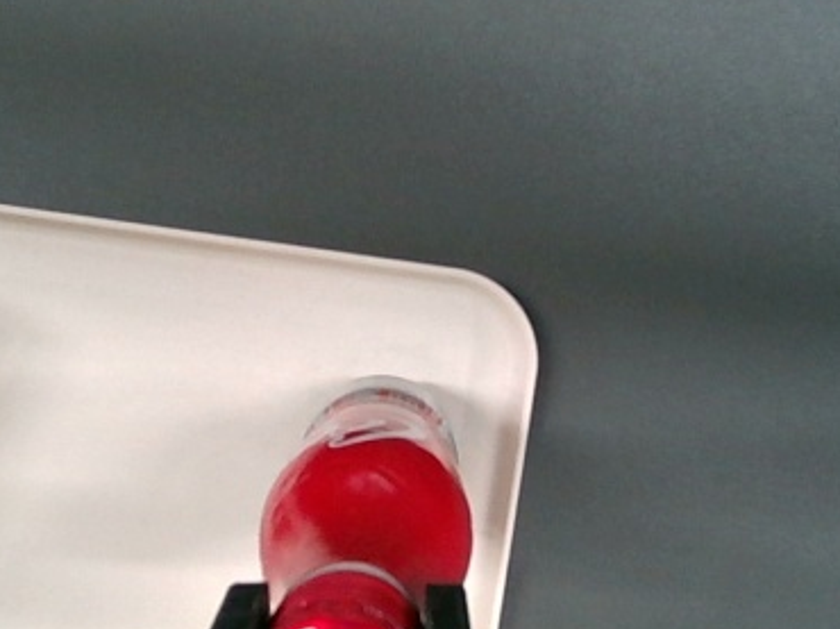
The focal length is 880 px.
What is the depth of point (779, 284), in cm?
34.0
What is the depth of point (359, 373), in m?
0.340
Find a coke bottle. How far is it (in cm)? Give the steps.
Pixel: (366, 512)
Opposite edges: (267, 575), (464, 573)
Apparent size = √((464 − 267)² + (575 − 573)²) = 197 px
True size ≈ 4.1 cm
Depth = focal length × true size ÷ apparent size = 880 × 4.1 ÷ 197 = 18.3 cm
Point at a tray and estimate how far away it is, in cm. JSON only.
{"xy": [69, 405], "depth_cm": 34.1}
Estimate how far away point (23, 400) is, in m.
0.341
